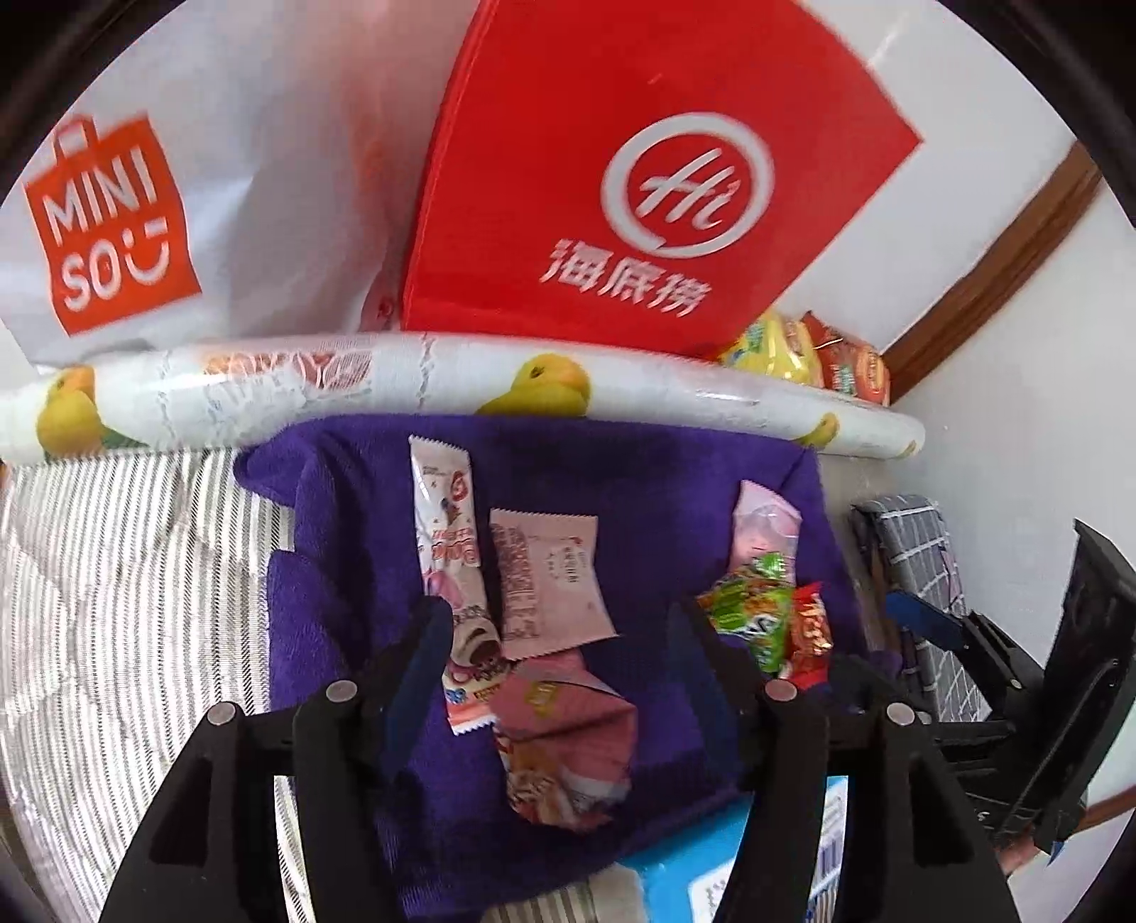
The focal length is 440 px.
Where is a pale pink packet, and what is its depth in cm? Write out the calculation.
Pixel: (551, 583)
Edge pixels: (501, 585), (596, 576)
Size in pixels = √((596 - 501)² + (585 - 576)²) = 95 px
Actual size ≈ 4.4 cm
Depth = focal length · actual size / size in pixels = 440 · 4.4 / 95 = 20.4 cm
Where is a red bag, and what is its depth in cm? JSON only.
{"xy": [640, 185], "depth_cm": 15.9}
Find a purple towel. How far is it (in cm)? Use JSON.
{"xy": [640, 469], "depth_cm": 25.8}
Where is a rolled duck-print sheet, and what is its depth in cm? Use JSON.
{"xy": [427, 384], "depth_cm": 17.9}
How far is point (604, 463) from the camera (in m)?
0.24
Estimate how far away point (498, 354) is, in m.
0.19
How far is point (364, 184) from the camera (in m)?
0.15
